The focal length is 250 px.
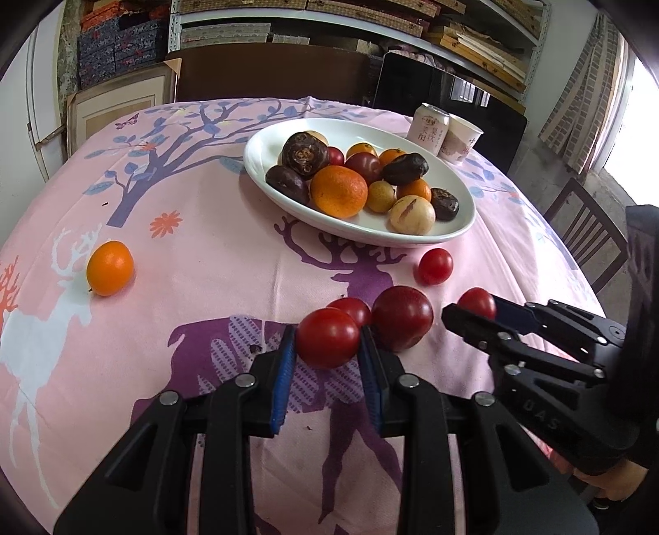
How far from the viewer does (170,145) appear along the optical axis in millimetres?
277

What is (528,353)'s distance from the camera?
0.087m

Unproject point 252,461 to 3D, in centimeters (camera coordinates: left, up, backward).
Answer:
(3.8, -9.8, -9.9)

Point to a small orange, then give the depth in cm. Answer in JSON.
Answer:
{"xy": [109, 268], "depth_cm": 12.4}

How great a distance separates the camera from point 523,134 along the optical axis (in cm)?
100.3

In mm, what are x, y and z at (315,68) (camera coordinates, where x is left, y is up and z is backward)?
(45, 856, -819)

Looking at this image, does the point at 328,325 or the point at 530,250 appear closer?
the point at 328,325

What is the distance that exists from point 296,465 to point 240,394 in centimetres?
7.0

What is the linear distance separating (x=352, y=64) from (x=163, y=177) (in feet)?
3.380

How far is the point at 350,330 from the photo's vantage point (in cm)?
11.2

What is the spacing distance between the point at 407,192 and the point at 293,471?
0.780 feet

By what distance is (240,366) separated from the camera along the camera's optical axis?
5.23 inches

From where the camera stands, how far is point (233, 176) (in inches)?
9.51

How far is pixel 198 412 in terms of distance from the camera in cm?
6.5

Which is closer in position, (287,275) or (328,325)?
(328,325)

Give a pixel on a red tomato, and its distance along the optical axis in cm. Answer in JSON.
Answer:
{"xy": [328, 338], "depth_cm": 10.8}

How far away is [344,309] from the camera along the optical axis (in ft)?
0.460

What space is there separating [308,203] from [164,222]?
0.129 metres

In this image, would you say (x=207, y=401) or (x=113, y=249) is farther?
(x=113, y=249)
